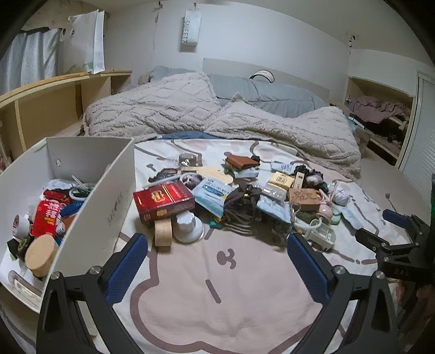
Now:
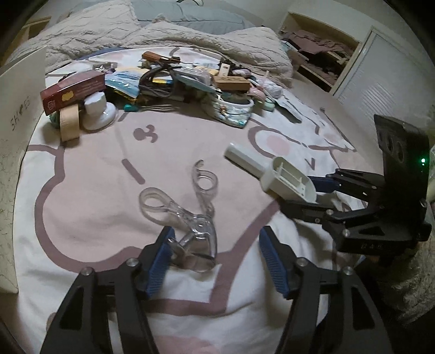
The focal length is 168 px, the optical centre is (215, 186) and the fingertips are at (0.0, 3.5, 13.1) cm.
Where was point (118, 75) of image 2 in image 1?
[205, 187]
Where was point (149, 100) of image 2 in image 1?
[232, 219]
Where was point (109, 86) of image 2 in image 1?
[198, 203]
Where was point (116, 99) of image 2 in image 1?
[202, 211]
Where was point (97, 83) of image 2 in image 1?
[188, 204]
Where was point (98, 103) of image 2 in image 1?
[189, 224]
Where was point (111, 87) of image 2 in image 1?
[200, 204]
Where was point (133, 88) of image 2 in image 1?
[218, 207]
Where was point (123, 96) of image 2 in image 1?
[209, 211]
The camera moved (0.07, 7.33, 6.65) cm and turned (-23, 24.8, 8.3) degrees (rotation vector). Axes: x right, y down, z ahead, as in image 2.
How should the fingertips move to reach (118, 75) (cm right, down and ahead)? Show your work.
Match in image 1: (205, 187)
Lens distortion: too large to triangulate
Depth by eye ≈ 18.8 cm
Right of the camera ≈ -15.4 cm
Down from the camera ≈ -17.7 cm
Offset = (right, down, depth) - fingertips = (-15.4, -17.7, 18.8) - (0.0, 3.5, 13.1) = (-15.4, -21.2, 5.7) cm
Between the fingers? no
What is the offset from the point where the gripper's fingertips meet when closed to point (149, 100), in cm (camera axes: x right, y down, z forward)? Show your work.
Match in image 1: (232, 219)
Lens distortion: too large to triangulate
Depth by eye ≈ 21.2 cm
Right of the camera ≈ -9.9 cm
Down from the camera ≈ -13.0 cm
Offset = (right, down, depth) - fingertips = (-9.9, -13.0, 21.2) - (0.0, 3.5, 13.1) = (-9.9, -16.5, 8.1) cm
Between the fingers? no
